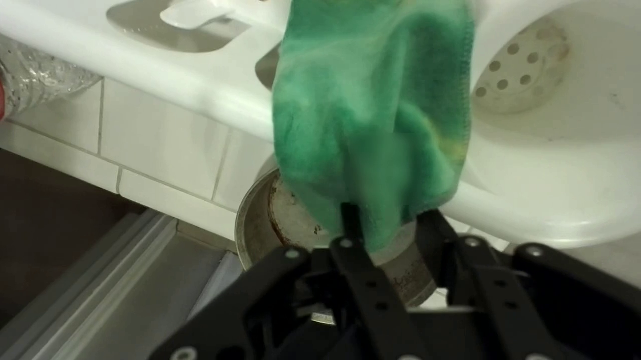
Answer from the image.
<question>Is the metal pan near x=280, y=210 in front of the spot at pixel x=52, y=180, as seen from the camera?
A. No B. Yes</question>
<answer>B</answer>
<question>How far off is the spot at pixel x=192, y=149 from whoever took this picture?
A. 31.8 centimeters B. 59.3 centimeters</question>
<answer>A</answer>
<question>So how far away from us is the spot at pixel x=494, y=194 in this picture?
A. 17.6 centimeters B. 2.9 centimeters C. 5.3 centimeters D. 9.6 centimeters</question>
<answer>A</answer>
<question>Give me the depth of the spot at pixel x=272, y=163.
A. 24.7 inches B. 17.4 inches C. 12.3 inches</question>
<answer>C</answer>
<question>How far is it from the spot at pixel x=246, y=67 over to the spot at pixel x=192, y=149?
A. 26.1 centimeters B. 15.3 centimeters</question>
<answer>B</answer>
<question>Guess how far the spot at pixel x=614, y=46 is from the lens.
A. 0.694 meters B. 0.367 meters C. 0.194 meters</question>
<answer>C</answer>
